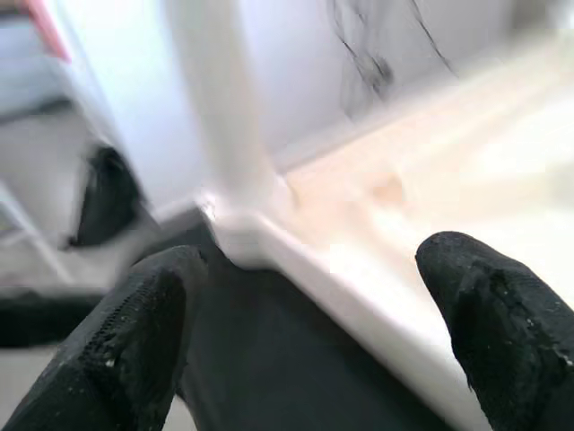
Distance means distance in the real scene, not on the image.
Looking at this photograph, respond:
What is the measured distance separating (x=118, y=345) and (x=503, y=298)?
7.0 centimetres

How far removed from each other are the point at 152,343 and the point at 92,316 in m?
0.01

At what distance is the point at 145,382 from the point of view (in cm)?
6.7

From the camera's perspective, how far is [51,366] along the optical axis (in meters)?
0.06

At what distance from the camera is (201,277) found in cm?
10.0

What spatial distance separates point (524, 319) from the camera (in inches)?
2.49

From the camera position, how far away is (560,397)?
5.7cm

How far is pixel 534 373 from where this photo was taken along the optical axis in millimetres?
60

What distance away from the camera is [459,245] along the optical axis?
86mm

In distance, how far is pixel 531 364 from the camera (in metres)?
0.06

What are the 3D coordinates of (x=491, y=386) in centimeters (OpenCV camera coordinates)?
(4.0, 3.4, 7.1)

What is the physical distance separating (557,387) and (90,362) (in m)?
0.07

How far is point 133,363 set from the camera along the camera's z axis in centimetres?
6.3

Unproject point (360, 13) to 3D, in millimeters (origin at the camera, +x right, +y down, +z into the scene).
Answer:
(181, -489, 888)

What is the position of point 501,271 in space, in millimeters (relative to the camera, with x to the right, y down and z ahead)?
(43, 12, 72)
